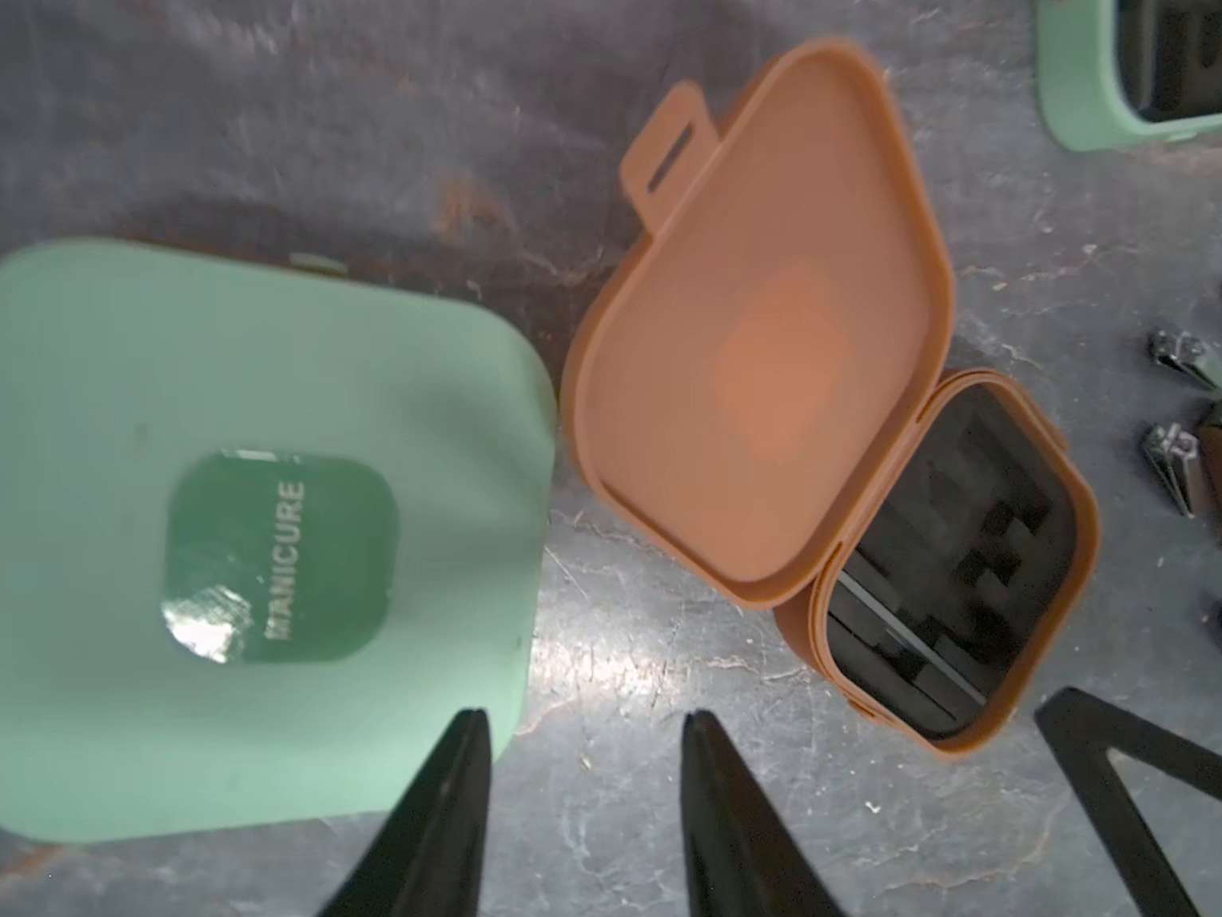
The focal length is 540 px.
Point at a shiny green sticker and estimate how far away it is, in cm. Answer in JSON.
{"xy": [284, 528], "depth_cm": 10.4}
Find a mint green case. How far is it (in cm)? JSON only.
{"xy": [247, 458], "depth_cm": 10.1}
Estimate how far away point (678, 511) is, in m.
0.141
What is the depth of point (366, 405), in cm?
10.6
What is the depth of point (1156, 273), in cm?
21.4
